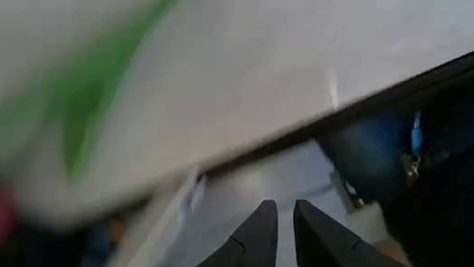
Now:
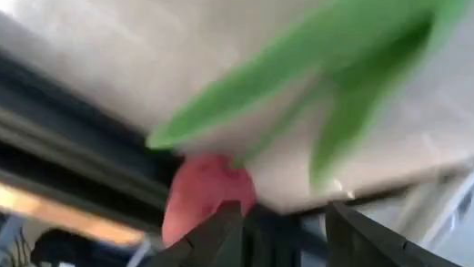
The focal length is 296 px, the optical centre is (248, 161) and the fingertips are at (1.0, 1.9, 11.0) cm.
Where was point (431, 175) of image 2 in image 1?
[168, 180]
